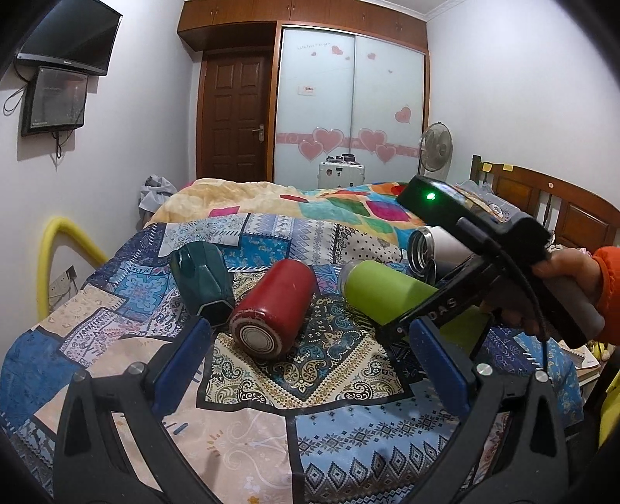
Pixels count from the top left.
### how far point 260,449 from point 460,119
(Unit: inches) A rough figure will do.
90in

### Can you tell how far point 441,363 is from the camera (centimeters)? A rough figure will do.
7cm

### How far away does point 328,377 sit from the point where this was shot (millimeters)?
183mm

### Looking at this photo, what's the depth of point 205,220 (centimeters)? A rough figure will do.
60cm

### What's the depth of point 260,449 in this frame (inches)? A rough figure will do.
5in

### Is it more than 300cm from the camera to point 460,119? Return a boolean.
false

